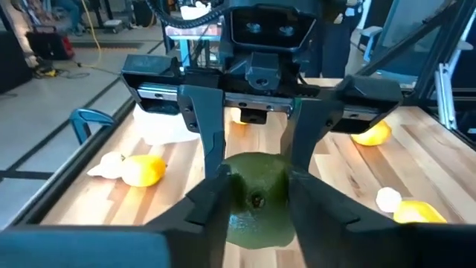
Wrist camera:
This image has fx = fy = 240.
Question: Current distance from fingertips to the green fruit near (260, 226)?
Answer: 2.1 centimetres

